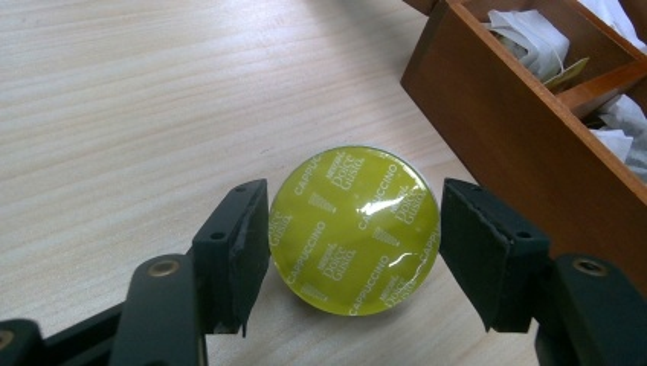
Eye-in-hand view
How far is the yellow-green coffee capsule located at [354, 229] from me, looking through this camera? 9.2 centimeters
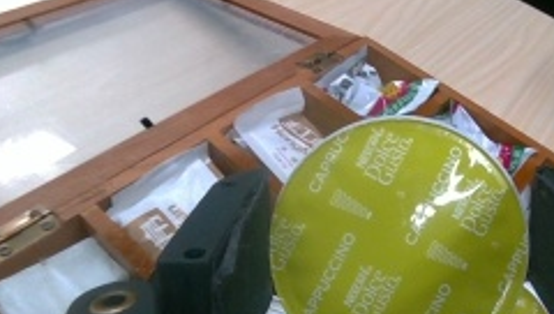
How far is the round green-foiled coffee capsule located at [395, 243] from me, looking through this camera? 9.2 centimeters
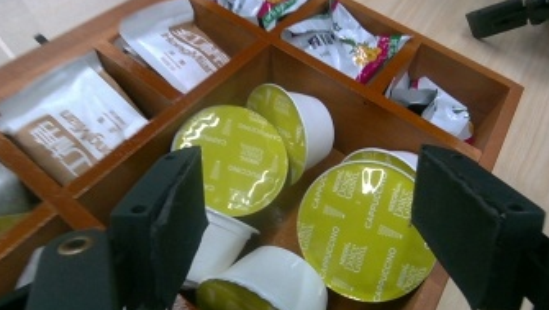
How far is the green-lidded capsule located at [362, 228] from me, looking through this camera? 13.7 centimeters
